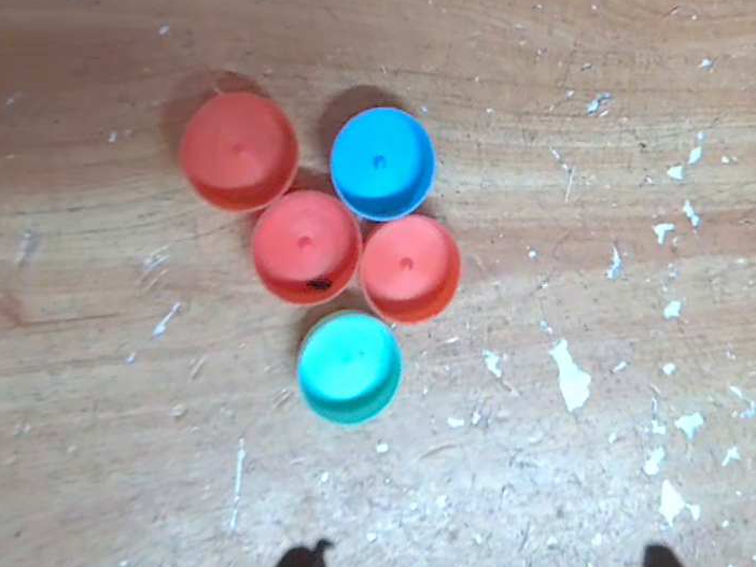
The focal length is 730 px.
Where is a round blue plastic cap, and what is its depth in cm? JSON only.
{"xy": [387, 146], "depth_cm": 18.5}
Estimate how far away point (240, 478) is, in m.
0.182
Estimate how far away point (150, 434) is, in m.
0.175
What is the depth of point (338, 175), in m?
0.183
